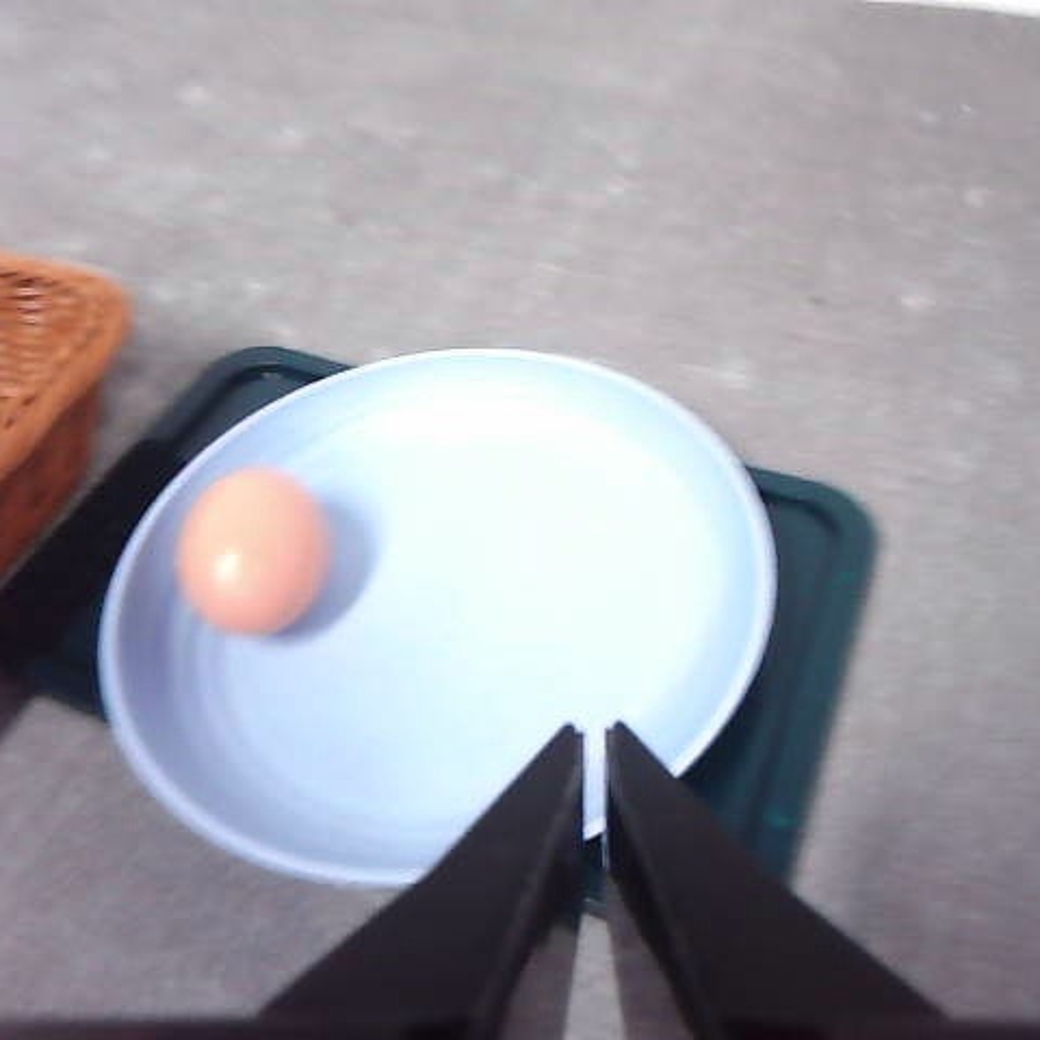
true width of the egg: 4.4 centimetres
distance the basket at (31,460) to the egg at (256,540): 9.7 centimetres
